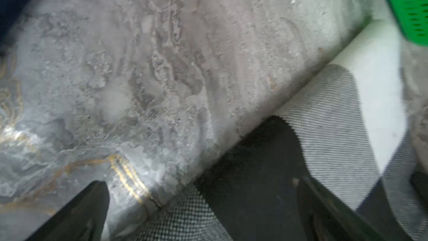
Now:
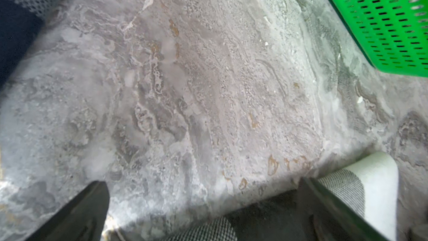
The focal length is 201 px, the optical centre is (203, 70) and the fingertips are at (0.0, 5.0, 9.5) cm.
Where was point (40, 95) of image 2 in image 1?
[56, 32]
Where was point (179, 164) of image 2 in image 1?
[194, 117]
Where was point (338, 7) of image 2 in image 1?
out of view
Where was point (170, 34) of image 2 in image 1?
out of view
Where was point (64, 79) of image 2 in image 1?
[80, 18]
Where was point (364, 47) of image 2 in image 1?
[401, 16]
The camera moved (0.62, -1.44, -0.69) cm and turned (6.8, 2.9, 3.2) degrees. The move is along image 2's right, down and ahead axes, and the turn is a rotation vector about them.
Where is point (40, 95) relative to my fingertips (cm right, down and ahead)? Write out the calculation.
Same point in image 1: (56, 32)
Lens distortion: small, but non-square pixels can throw off triangulation
Depth by eye ≈ 10.9 cm
Right of the camera ≈ -8.8 cm
Down from the camera ≈ 1.2 cm
From the fingertips = (right, down, depth) − fingertips = (-8.8, 1.2, 10.9) − (0.0, 5.0, 9.5) = (-8.8, -3.8, 1.4) cm
Between the fingers? no
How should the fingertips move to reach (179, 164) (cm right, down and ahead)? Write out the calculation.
Same point in image 1: (194, 117)
Lens distortion: small, but non-square pixels can throw off triangulation
Depth by eye ≈ 14.0 cm
Right of the camera ≈ -1.7 cm
Down from the camera ≈ 6.1 cm
From the fingertips = (right, down, depth) − fingertips = (-1.7, 6.1, 14.0) − (0.0, 5.0, 9.5) = (-1.7, 1.1, 4.5) cm
Between the fingers? no
